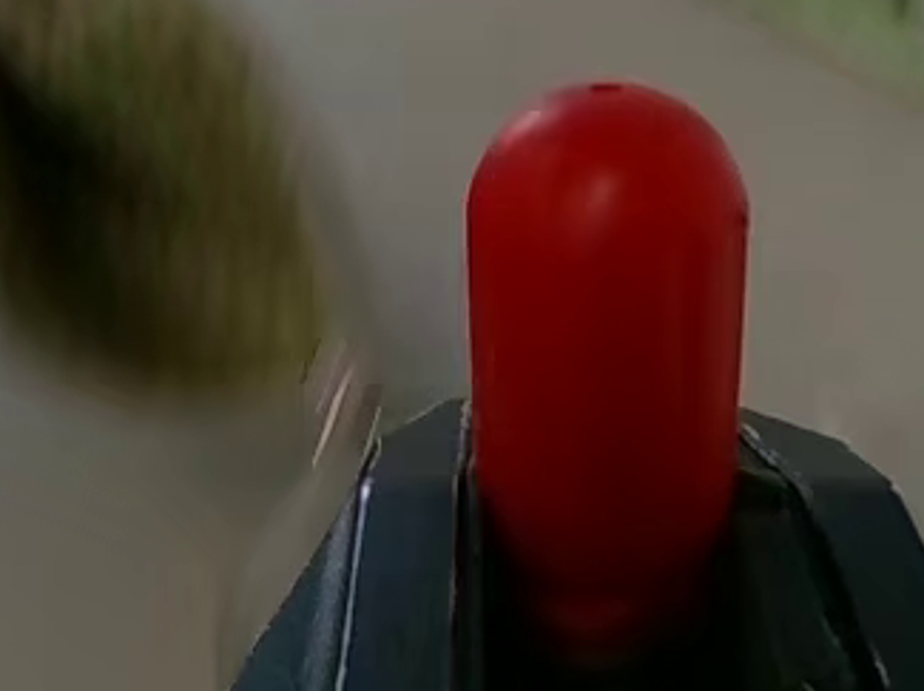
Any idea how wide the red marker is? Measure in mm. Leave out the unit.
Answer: 16
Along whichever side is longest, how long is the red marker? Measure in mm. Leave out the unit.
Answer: 36
